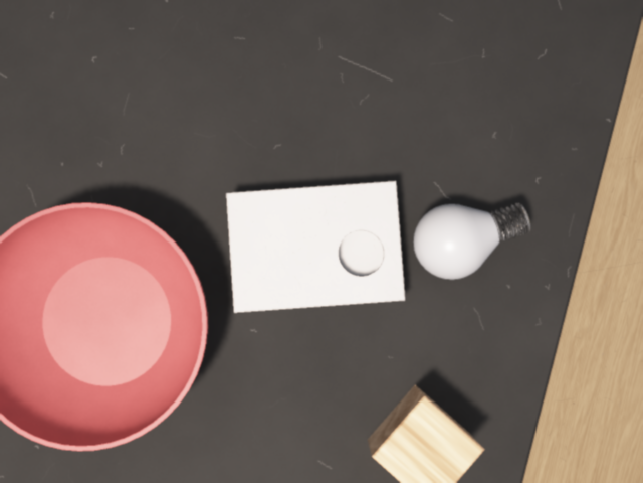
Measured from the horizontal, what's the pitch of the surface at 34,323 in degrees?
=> Approximately 39 degrees
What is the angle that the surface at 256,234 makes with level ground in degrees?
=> Approximately 0 degrees
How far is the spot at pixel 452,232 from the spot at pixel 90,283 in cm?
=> Approximately 18.8 centimetres
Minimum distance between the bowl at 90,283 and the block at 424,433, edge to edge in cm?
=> Approximately 9.2 centimetres
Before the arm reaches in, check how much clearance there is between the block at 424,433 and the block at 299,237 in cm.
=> Approximately 4.6 centimetres
